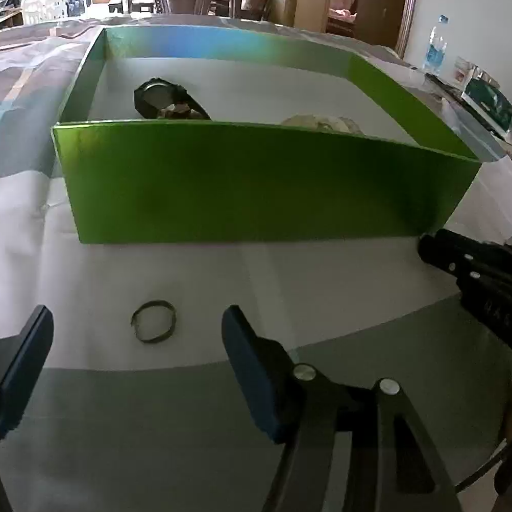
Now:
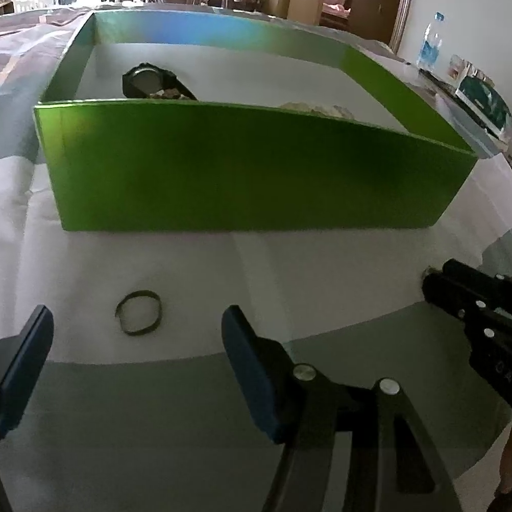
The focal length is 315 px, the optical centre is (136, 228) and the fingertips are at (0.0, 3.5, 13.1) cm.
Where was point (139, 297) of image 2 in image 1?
[154, 307]
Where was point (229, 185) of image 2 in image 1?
[238, 199]
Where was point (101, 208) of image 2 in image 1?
[117, 221]
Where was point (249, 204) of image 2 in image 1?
[256, 216]
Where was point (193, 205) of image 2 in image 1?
[204, 219]
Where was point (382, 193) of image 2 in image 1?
[386, 202]
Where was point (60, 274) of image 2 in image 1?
[78, 286]
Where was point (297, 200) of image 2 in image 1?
[303, 212]
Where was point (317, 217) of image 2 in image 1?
[323, 227]
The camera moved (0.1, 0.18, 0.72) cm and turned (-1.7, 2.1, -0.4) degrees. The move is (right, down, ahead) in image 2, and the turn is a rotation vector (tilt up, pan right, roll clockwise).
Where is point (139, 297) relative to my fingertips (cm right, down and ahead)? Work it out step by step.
Same point in image 1: (154, 307)
Lens distortion: small
Without the rotation = (154, 307) rotated by (1.7, -2.1, 0.4) degrees = (142, 297)
Shift in x = 142 − 139 = 3 px, too small to triangulate
Estimated depth ≈ 14.0 cm
Right of the camera = (x − centre x) × depth ÷ focal length = (139 − 136) × 14.0 ÷ 315 = 0.1 cm
Down from the camera = (y − centre y) × depth ÷ focal length = (297 − 228) × 14.0 ÷ 315 = 3.1 cm
From the fingertips = (right, down, depth) − fingertips = (0.1, 3.1, 14.0) − (0.0, 3.5, 13.1) = (0.1, -0.4, 0.9) cm
Between the fingers? maybe
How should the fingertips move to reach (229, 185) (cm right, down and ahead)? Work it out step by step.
Same point in image 1: (238, 199)
Lens distortion: small
Without the rotation = (238, 199) rotated by (1.7, -2.1, 0.4) degrees = (226, 191)
Shift in y = 191 − 185 = 6 px, too small to triangulate
Estimated depth ≈ 13.8 cm
Right of the camera ≈ 4.2 cm
Down from the camera ≈ -2.0 cm
From the fingertips = (right, down, depth) − fingertips = (4.2, -2.0, 13.8) − (0.0, 3.5, 13.1) = (4.2, -5.5, 0.7) cm
Between the fingers? no
